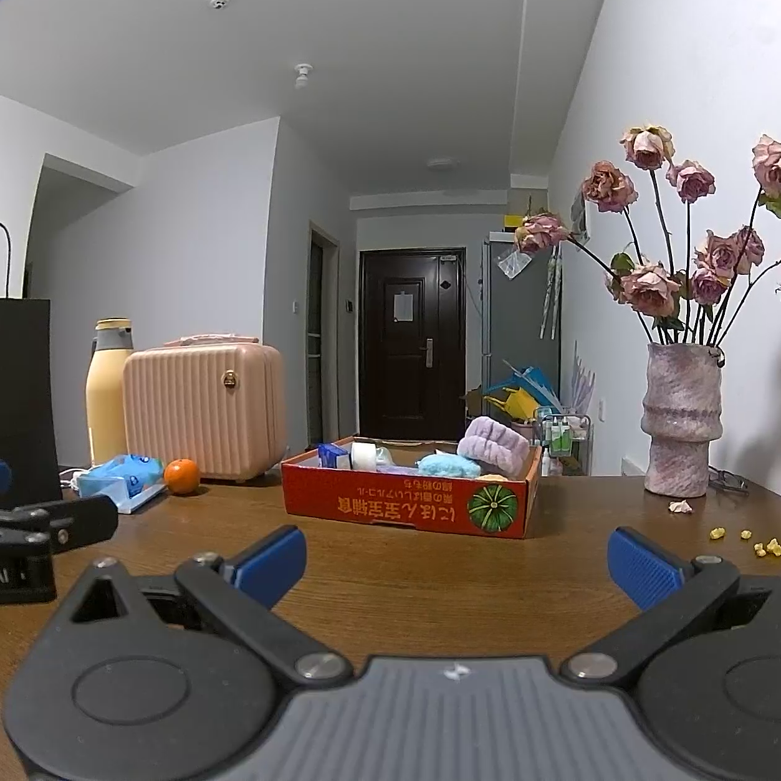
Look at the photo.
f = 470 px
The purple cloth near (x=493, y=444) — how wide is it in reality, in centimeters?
about 5.5 centimeters

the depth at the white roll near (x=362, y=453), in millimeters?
about 618 millimeters

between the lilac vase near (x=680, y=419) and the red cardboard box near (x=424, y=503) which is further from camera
the lilac vase

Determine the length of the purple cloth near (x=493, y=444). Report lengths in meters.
about 0.091 meters

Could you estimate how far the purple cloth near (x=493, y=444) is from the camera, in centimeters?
about 61.3 centimeters

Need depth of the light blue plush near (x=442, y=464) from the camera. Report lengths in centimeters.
about 59.7 centimeters

